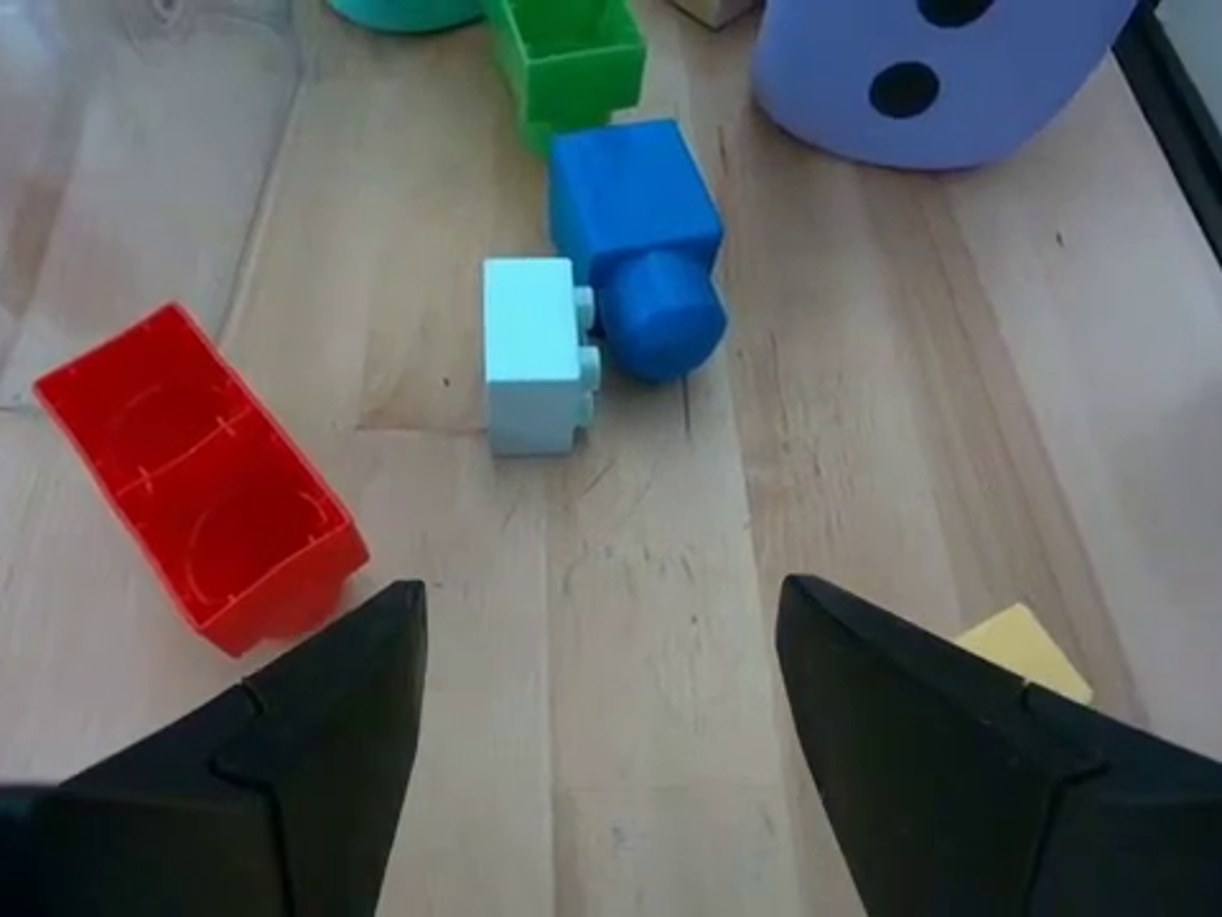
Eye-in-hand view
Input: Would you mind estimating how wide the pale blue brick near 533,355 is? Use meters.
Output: Around 0.024 m across.
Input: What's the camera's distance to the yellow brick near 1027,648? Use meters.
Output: Depth: 0.141 m.
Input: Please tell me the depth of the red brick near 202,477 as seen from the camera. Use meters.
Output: I'd say 0.152 m.
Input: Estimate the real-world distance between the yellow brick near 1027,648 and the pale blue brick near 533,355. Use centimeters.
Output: Around 10.4 cm.
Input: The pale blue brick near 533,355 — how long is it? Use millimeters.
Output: It comes to about 43 mm.
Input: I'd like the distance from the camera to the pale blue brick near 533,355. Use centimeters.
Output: It's about 16.7 cm away.
